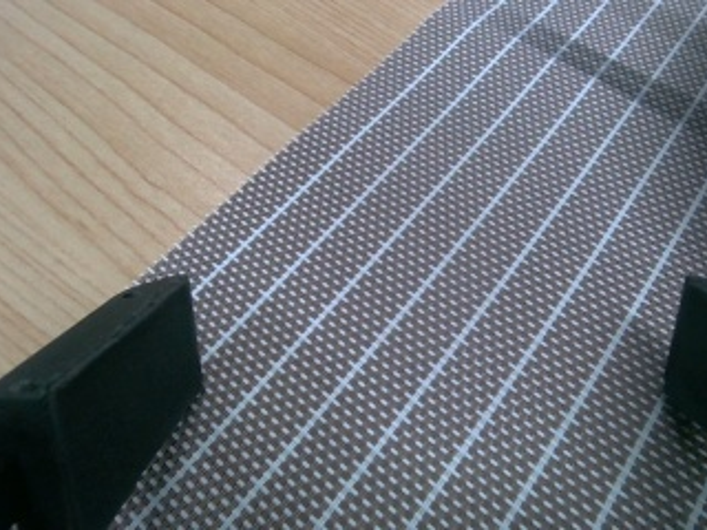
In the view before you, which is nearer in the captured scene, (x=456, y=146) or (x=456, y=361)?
(x=456, y=361)

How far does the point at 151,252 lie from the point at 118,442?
56 millimetres

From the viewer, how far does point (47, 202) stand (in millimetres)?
122

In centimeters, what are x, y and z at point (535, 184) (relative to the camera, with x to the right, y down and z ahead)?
(4.4, -2.0, 11.3)

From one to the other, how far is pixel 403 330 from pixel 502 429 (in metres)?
0.027

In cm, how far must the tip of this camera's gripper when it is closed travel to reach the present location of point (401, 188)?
2.6

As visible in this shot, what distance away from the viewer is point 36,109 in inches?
5.38

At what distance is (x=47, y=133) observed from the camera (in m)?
0.132

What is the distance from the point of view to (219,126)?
129 mm

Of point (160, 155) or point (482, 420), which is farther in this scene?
point (160, 155)

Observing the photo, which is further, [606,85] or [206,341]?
[606,85]

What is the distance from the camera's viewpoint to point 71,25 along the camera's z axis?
15.2cm

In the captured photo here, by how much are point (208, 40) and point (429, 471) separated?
0.132m

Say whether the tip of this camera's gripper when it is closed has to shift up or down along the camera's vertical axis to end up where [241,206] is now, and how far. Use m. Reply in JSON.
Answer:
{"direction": "up", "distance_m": 0.020}

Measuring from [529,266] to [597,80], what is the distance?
6.3 centimetres

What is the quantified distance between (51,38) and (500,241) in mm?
145

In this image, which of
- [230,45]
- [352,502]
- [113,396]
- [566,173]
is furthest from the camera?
[230,45]

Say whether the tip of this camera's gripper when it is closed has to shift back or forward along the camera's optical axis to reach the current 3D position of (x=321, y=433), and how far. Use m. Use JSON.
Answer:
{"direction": "back", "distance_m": 0.020}

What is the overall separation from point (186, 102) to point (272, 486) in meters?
0.101

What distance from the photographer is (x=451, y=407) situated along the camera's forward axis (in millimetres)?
92

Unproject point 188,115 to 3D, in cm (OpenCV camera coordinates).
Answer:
(-4.4, -4.0, 13.1)

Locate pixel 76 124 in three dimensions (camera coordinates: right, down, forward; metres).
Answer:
(-0.074, -0.037, 0.133)

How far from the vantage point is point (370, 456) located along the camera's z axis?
0.292 ft

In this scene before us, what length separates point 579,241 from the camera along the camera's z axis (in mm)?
105

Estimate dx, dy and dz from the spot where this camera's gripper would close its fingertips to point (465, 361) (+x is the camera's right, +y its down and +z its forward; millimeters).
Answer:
(6, 13, -16)

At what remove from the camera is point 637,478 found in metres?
0.083

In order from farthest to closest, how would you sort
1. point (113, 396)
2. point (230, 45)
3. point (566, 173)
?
1. point (230, 45)
2. point (566, 173)
3. point (113, 396)
